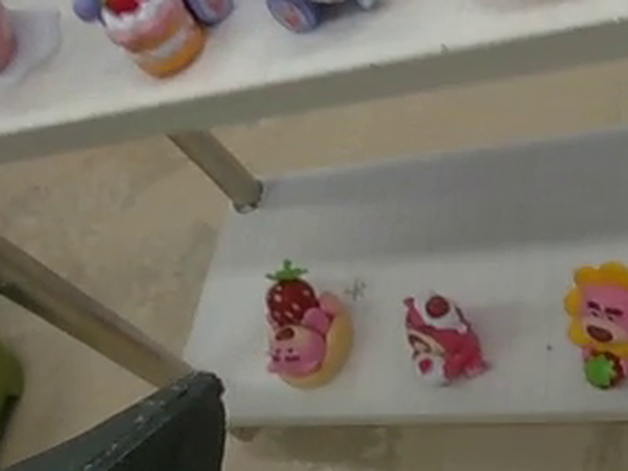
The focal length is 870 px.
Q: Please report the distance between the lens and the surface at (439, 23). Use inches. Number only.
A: 10
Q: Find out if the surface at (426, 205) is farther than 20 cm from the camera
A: yes
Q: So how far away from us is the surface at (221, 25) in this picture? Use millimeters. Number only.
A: 301
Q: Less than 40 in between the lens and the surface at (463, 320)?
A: yes
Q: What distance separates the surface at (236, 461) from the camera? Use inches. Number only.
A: 25
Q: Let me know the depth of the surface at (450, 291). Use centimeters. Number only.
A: 55
